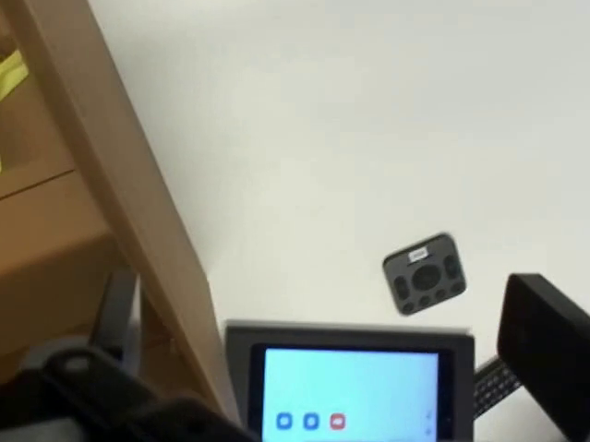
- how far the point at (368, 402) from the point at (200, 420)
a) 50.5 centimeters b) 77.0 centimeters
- b
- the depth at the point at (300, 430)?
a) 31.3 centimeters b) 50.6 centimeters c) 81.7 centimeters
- c
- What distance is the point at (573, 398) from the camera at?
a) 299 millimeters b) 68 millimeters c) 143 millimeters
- c
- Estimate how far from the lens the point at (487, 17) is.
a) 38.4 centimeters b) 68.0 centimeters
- b
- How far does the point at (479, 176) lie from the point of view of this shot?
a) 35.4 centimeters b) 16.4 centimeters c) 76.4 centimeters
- c
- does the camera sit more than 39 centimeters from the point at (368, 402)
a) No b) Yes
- b
